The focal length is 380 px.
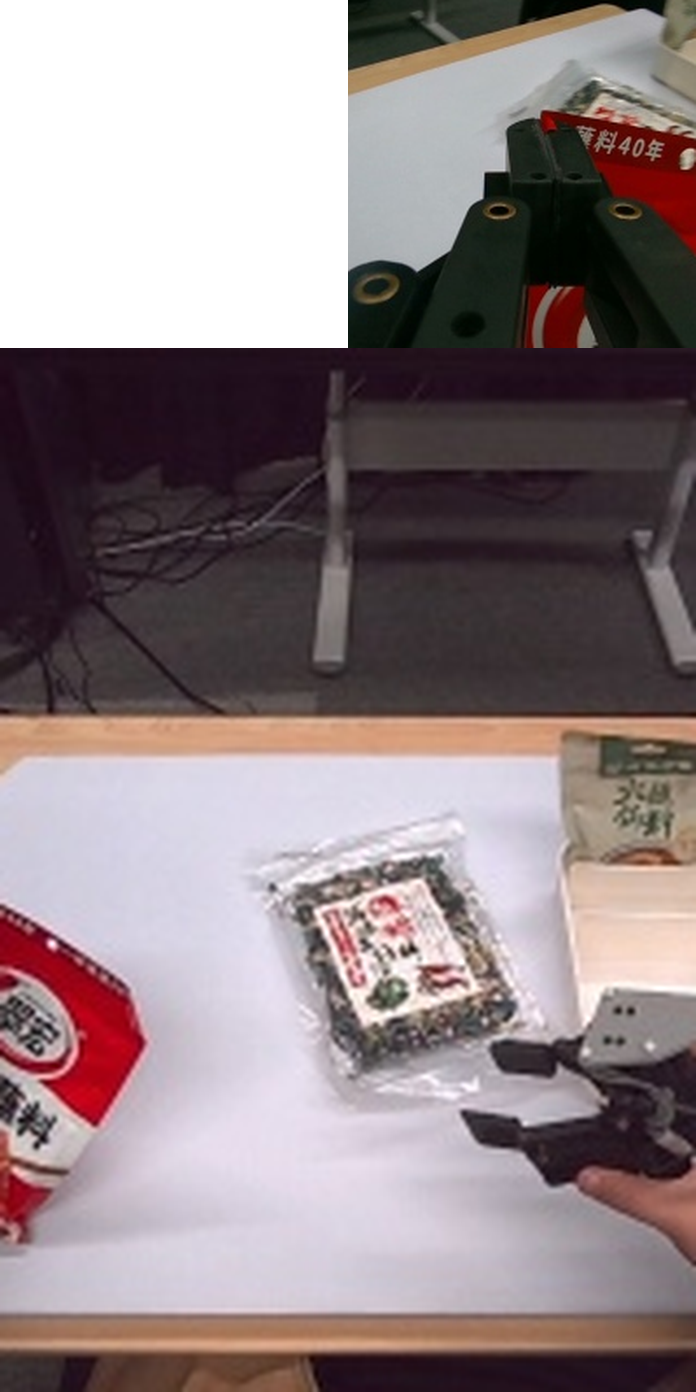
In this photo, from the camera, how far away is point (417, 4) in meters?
2.187

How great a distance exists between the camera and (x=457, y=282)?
0.194 feet

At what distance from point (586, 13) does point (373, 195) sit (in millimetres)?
561

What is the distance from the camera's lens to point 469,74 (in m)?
0.472

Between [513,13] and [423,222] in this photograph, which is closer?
[423,222]

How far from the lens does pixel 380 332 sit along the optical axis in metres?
0.051

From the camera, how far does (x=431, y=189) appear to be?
1.089ft

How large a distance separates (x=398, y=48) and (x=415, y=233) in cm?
173.4

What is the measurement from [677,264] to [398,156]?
1.071 feet

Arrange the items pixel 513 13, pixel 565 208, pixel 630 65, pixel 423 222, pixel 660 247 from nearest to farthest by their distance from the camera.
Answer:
pixel 660 247, pixel 565 208, pixel 423 222, pixel 630 65, pixel 513 13

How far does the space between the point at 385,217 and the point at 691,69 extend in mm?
401

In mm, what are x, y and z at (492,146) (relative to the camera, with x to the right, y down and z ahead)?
(-30, -28, 384)

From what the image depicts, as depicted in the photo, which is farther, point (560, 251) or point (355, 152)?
point (355, 152)

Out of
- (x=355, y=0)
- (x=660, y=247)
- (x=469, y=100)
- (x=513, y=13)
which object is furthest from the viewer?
(x=513, y=13)

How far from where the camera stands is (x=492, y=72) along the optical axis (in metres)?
0.484

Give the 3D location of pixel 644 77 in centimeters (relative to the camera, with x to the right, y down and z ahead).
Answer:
(17.1, -13.5, 53.2)

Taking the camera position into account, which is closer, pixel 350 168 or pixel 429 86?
pixel 350 168

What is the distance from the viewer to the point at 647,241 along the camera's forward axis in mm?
69

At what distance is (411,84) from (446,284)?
417 millimetres

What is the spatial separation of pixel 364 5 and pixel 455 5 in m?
0.506

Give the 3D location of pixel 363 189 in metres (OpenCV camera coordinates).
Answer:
(-0.136, 0.013, 0.321)

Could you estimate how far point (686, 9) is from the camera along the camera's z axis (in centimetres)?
48.7

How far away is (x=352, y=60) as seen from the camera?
5.504 feet
